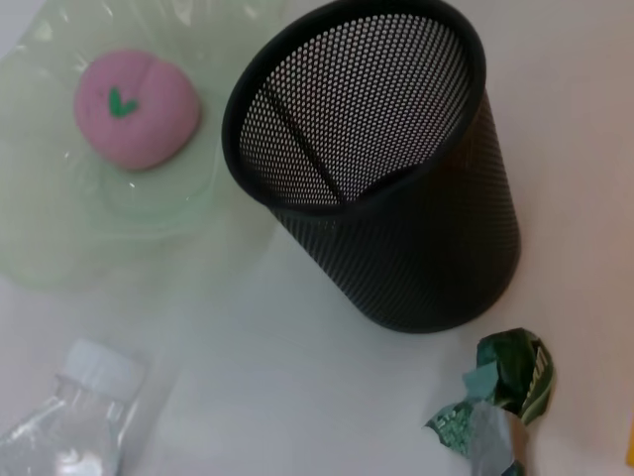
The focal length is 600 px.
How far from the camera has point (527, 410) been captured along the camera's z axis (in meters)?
0.205

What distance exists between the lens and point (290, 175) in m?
0.226

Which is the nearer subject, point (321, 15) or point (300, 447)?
point (321, 15)

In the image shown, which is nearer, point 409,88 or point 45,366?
point 409,88

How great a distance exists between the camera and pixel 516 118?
27.3cm

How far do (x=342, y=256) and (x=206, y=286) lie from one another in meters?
0.126

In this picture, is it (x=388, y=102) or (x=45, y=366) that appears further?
(x=45, y=366)

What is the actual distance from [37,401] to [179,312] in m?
0.085

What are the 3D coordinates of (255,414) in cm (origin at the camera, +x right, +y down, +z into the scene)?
(-2.9, 7.3, 25.2)

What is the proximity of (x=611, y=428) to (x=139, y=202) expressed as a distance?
0.253 m

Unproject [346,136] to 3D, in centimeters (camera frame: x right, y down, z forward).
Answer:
(0.9, -4.1, 24.0)

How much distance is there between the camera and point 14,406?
0.305 meters

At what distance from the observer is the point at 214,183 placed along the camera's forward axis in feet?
1.056

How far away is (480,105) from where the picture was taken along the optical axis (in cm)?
16.1

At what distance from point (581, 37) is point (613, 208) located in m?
0.093

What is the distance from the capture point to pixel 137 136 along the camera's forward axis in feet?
1.053

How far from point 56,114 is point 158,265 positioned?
0.419ft

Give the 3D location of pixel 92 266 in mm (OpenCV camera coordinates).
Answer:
(-126, 15, 329)

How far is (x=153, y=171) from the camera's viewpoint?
0.342 meters

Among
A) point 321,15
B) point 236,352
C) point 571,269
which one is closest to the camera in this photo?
point 321,15

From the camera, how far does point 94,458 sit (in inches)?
9.50

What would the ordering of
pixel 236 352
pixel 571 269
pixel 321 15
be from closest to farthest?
pixel 321 15 → pixel 571 269 → pixel 236 352

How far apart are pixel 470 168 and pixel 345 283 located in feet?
0.218
